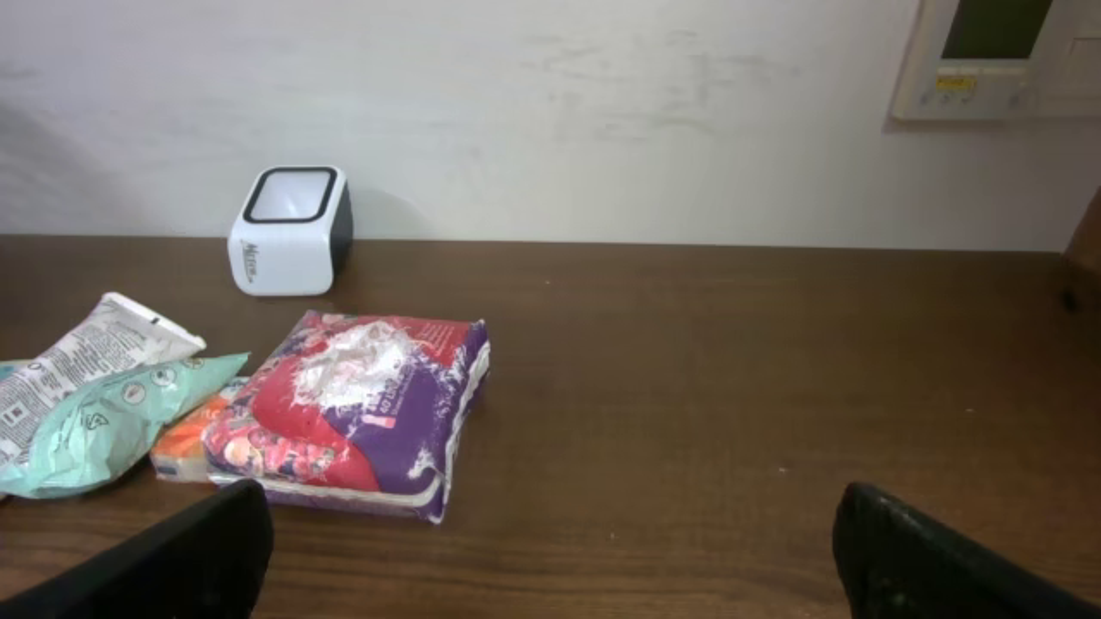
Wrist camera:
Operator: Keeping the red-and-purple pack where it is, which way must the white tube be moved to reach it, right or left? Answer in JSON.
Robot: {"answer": "right"}
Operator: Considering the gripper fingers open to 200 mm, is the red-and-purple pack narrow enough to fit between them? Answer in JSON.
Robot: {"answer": true}
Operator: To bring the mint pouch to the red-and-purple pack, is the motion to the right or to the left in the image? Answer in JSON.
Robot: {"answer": "right"}
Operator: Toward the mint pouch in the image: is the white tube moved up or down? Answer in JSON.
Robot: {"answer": "down"}
